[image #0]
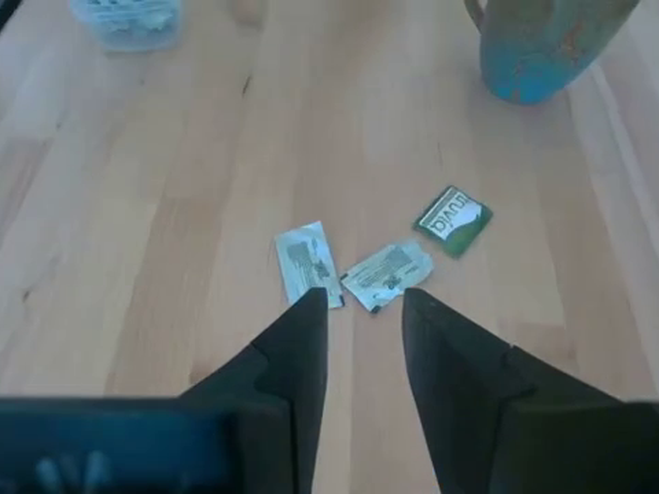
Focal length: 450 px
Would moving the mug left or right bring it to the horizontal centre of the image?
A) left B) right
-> A)
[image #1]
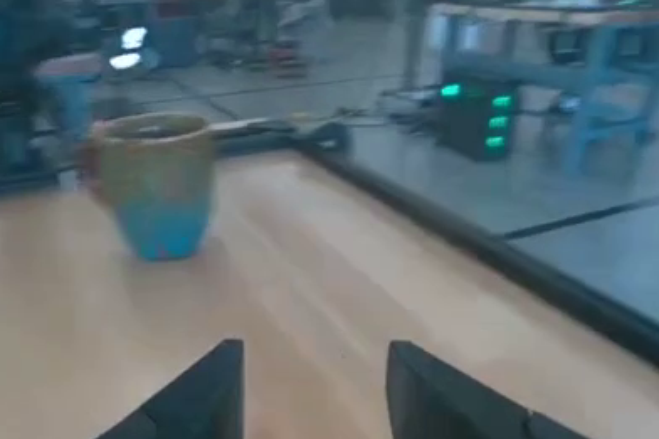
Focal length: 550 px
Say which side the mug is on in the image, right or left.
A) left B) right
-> A)
